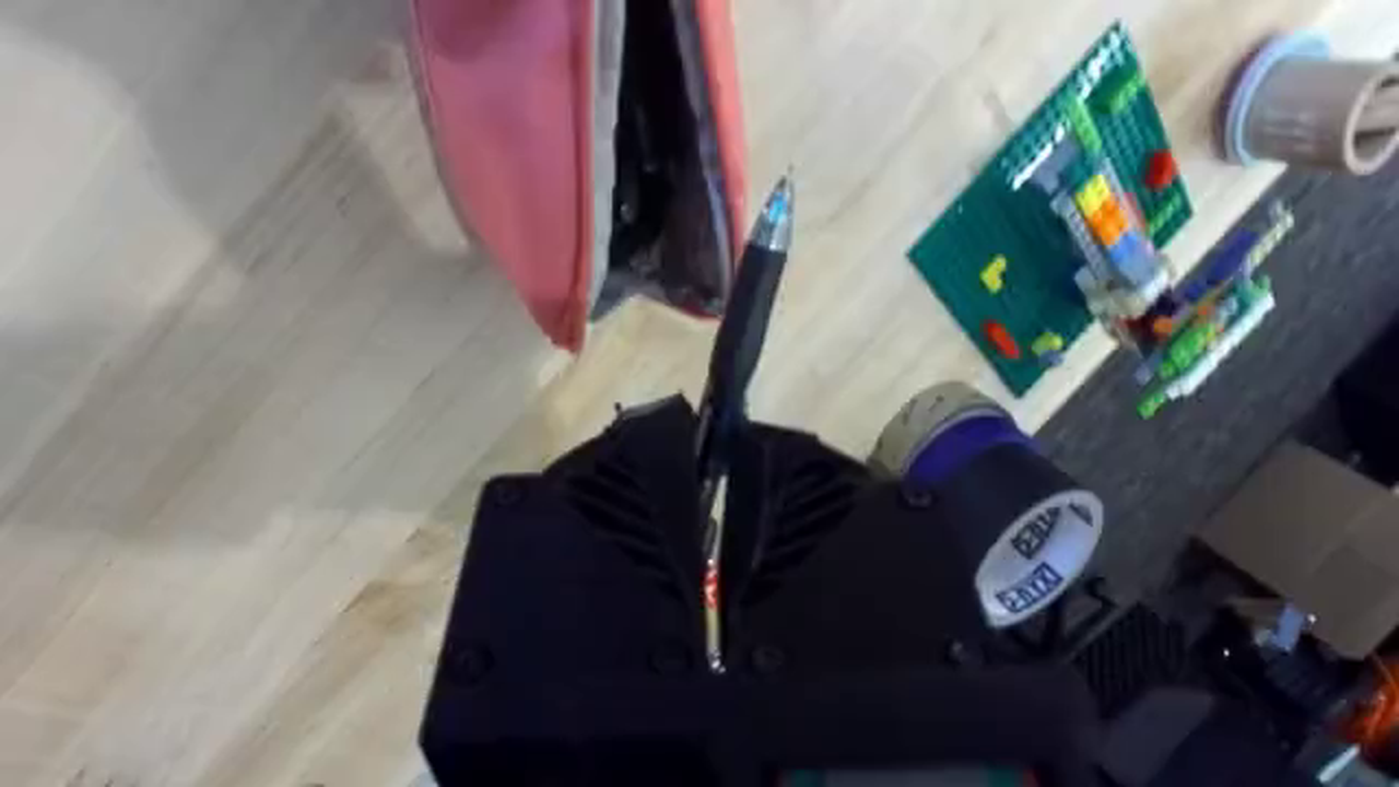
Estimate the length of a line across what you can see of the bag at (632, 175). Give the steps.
Actual size ≈ 9.7 cm
Opposite edges: (442, 175), (742, 175)
Apparent size = 742 - 442 = 300 px
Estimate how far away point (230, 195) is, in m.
0.275
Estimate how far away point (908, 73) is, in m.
0.371
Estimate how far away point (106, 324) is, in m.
0.277
